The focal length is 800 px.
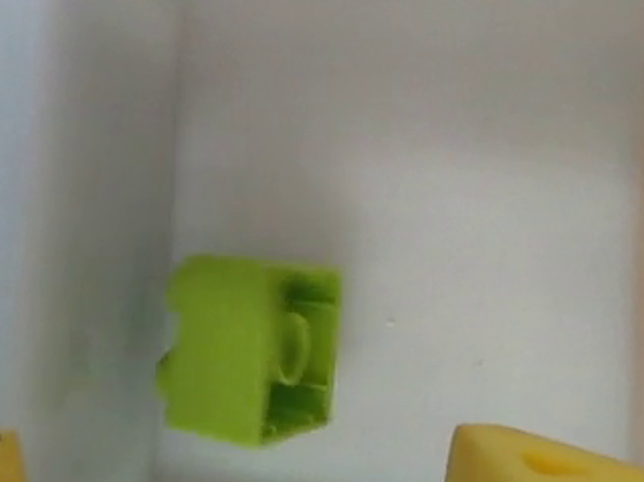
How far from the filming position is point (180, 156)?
174 mm

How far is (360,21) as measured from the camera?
0.563ft

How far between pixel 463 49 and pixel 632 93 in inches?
1.39

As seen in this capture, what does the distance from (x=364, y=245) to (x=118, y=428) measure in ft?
0.21

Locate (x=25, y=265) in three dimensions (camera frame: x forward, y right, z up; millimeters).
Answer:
(101, -39, -3)

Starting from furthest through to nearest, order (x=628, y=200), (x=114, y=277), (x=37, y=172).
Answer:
1. (x=628, y=200)
2. (x=114, y=277)
3. (x=37, y=172)

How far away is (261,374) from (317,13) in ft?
0.26

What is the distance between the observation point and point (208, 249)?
17.5 cm

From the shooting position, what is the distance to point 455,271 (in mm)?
173

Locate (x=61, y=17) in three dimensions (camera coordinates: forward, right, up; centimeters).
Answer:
(10.3, -3.5, 3.0)

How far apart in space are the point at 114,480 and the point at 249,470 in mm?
38

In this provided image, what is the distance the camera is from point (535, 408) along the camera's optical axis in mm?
173

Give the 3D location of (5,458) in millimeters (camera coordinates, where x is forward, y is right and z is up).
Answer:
(85, -35, -24)

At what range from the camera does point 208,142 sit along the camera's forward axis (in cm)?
17.4

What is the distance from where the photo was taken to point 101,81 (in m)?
0.12

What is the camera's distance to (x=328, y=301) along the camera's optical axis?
162mm

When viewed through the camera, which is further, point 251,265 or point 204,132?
point 204,132

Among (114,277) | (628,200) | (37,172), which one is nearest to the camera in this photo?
(37,172)

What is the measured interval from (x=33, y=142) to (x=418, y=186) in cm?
9.3

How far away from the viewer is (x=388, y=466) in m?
0.17

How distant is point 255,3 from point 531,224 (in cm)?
7.6

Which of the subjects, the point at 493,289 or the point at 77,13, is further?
the point at 493,289

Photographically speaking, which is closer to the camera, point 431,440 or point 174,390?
point 174,390
